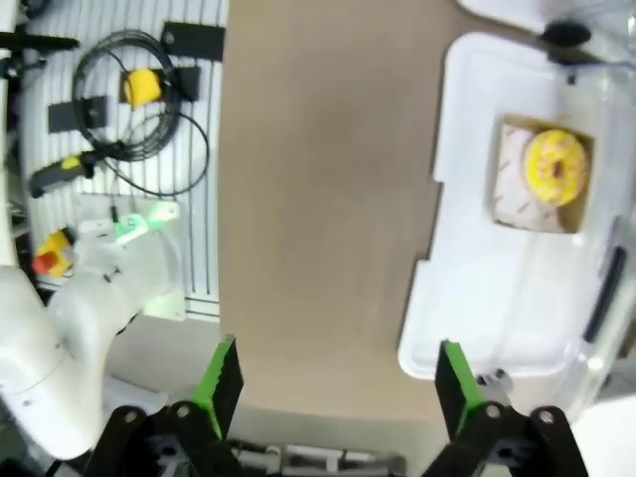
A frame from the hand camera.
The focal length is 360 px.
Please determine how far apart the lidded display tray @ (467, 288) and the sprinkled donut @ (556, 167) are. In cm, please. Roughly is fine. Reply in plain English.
I get 20 cm.
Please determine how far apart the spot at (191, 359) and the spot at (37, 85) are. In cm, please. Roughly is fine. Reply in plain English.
I get 151 cm.
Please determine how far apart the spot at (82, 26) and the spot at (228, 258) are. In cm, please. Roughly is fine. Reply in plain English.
I get 53 cm.
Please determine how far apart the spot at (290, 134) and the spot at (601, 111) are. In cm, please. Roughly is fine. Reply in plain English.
I get 42 cm.
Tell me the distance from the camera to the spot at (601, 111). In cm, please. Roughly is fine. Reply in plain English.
35 cm, roughly.
